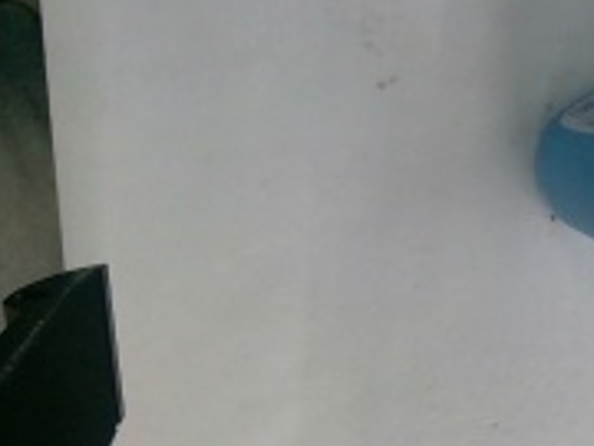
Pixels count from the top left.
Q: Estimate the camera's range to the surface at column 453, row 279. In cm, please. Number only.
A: 27.8
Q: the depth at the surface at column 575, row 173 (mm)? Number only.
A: 228
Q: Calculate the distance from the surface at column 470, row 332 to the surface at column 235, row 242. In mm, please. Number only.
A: 99
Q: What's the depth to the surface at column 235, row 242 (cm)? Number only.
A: 27.6
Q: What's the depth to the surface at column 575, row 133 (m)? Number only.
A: 0.234
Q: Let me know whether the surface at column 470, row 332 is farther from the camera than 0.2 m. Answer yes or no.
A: Yes.
